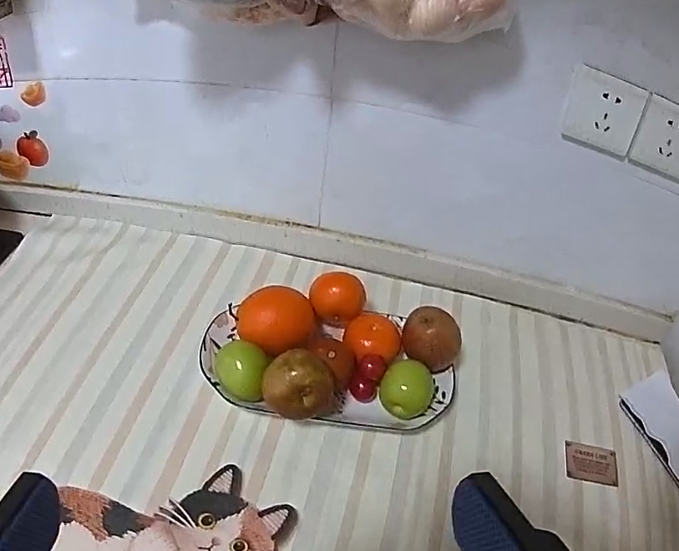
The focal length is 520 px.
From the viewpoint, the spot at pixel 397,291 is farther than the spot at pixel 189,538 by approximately 28.3 cm.
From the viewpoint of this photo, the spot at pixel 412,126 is 57.3 cm away.
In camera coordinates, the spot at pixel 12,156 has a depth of 67.4 cm.
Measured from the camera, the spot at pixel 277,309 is 52.1 cm away.
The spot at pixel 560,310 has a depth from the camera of 69.0 cm.
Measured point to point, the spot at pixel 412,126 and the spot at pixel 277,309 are 26.0 cm apart.
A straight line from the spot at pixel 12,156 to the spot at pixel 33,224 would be 11.8 cm long.
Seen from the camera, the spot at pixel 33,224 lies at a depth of 70.0 cm.
